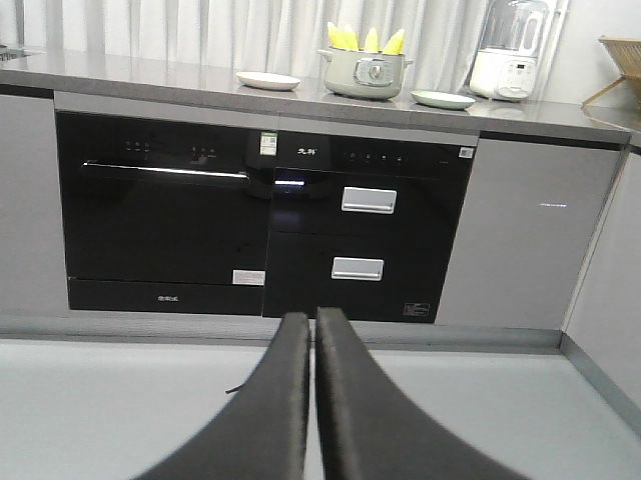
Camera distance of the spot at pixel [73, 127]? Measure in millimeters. ~1323 millimeters.
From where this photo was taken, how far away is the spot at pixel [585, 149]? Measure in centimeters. ~151.8 centimeters.
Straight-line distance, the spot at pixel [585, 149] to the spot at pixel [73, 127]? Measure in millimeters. ~1472 millimeters.
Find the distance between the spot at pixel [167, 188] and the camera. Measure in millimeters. ~1416 millimeters.
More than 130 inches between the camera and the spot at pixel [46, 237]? No.
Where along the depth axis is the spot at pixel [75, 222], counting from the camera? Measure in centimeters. ~142.0 centimeters.
